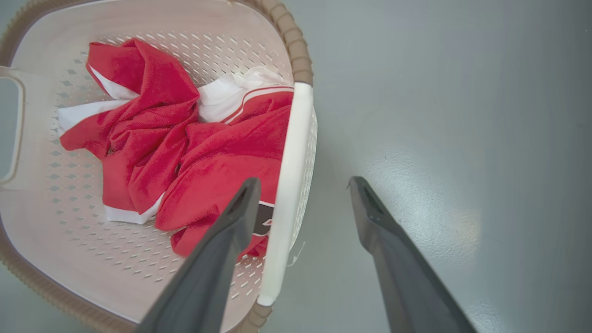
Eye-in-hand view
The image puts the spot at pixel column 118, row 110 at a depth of 20.8cm.
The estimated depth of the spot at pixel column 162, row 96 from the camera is 21.6cm.
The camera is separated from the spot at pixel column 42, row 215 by 19.7cm.
